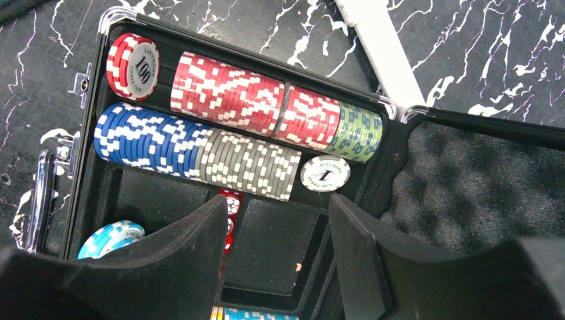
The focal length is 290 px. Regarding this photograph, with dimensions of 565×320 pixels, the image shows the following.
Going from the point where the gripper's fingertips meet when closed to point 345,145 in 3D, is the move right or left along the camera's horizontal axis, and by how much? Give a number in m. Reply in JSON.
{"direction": "right", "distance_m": 0.046}

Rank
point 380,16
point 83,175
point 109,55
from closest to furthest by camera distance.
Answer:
point 109,55 → point 83,175 → point 380,16

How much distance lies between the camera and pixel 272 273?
263mm

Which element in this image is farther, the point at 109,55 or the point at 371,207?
the point at 371,207

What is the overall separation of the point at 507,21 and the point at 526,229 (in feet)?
0.681

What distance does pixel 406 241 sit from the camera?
8.4 centimetres

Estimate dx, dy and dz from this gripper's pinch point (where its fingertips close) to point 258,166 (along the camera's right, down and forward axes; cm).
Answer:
(-1.4, -1.7, 4.7)

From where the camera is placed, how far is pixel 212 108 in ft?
0.597

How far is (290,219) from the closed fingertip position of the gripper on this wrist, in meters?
0.109

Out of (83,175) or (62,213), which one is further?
(62,213)

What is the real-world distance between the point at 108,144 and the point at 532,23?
0.363m

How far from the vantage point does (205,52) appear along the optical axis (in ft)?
0.621

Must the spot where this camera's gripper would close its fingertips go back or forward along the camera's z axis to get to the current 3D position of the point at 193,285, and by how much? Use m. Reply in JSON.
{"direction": "back", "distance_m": 0.057}

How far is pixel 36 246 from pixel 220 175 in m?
0.159

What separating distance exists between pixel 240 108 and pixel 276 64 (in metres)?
0.040

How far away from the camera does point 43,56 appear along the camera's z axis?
197 millimetres

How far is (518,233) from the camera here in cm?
15.1

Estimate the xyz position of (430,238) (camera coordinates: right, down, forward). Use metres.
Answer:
(0.100, 0.051, 0.194)

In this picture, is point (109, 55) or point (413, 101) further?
point (413, 101)

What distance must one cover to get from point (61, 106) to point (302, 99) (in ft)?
0.567

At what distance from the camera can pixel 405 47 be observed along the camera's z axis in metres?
0.243

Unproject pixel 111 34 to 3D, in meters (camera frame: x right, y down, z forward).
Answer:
(-0.100, -0.075, 0.167)

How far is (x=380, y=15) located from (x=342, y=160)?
10.9 centimetres

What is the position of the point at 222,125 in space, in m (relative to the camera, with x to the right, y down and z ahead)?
(-0.041, -0.026, 0.196)

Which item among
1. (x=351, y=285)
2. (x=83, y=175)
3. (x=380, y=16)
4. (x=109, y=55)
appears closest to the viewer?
(x=351, y=285)

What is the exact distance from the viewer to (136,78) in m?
0.180

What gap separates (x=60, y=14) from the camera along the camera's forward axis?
193 millimetres
